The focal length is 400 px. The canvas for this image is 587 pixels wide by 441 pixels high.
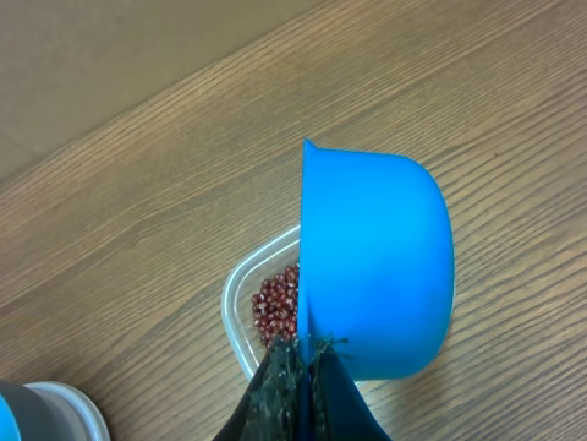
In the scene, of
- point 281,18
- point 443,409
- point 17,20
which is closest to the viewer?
point 443,409

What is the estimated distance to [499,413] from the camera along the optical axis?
0.945 feet

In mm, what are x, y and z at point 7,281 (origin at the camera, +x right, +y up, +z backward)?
(-304, -65, -435)

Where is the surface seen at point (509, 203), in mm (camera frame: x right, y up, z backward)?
(192, 15, -343)

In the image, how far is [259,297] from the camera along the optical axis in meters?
0.32

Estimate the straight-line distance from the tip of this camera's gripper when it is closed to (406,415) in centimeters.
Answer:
25.2

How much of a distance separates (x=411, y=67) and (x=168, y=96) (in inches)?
11.20

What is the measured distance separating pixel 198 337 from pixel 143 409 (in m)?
0.07

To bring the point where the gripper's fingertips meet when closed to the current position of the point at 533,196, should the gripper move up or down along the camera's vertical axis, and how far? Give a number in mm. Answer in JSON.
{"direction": "up", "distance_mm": 56}

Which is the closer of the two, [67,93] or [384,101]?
[384,101]

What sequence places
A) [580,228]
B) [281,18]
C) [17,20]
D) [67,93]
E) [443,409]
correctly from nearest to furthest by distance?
[443,409] → [580,228] → [17,20] → [67,93] → [281,18]

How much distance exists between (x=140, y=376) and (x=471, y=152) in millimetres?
369

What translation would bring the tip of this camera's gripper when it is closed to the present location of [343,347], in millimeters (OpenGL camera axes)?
(7, 6, 7)

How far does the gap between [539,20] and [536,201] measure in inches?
8.37

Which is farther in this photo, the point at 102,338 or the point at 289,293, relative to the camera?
the point at 102,338

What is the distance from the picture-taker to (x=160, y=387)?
355mm

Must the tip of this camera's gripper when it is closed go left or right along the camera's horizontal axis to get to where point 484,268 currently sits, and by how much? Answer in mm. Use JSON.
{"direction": "right", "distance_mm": 158}

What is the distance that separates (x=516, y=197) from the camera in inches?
13.50

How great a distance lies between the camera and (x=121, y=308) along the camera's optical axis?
0.39 m

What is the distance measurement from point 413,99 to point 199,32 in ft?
0.82

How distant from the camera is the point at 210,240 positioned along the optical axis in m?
0.40

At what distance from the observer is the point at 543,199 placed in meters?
0.34

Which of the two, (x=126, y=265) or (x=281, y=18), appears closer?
(x=126, y=265)

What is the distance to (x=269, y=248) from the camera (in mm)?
301

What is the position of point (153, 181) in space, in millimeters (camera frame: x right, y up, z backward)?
(-152, 42, -439)

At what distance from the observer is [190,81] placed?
1.583ft

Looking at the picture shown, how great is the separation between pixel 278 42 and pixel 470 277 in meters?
0.34
